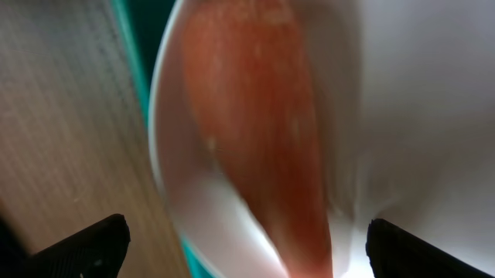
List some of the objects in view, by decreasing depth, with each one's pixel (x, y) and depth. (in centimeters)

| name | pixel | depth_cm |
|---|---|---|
| white bowl | [408, 86] | 7.1 |
| teal tray | [141, 23] | 6.5 |

